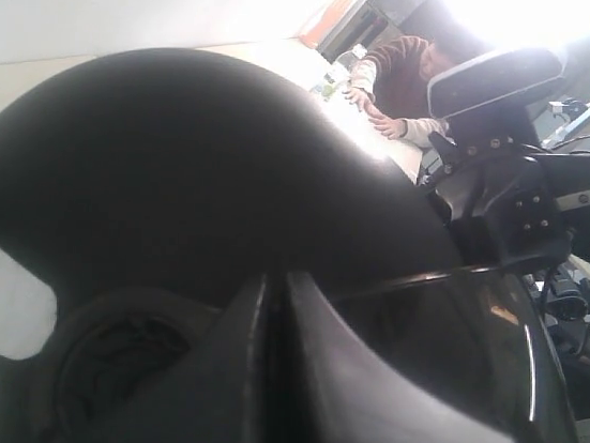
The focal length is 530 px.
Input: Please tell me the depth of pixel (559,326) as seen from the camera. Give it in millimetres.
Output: 1293 millimetres
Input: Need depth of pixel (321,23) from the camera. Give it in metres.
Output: 1.936 metres
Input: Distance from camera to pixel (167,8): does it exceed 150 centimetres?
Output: no
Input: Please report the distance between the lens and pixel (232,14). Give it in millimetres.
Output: 1225 millimetres
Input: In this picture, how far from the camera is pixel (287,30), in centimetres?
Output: 170.6 centimetres
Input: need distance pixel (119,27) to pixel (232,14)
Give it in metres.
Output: 0.405 metres
